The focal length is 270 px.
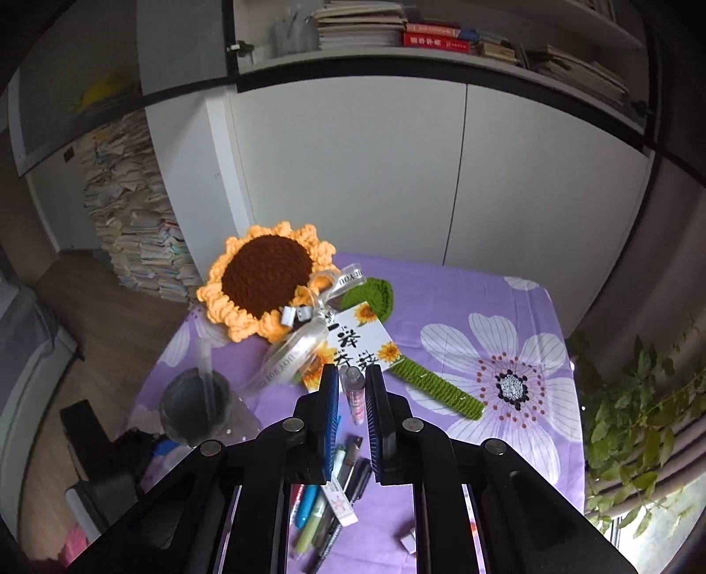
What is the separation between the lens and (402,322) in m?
0.363

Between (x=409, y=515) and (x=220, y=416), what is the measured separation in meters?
0.194

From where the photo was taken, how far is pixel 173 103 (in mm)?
416

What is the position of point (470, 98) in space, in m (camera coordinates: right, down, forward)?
(0.233, -0.396, 0.381)

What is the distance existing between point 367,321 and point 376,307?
51 millimetres

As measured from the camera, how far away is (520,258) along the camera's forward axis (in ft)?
1.995

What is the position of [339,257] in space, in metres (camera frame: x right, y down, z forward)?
(-0.019, -0.077, 0.465)

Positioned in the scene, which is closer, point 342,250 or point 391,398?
point 391,398

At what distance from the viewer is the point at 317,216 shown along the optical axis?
670 mm

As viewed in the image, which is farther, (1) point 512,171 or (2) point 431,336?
(1) point 512,171

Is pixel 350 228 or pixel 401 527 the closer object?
pixel 401 527

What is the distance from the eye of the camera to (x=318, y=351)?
0.287 m

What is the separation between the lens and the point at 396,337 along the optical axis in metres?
0.347

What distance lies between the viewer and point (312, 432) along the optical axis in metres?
0.080

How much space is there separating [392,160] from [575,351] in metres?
0.622

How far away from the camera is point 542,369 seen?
29.2cm

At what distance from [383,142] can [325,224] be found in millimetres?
264
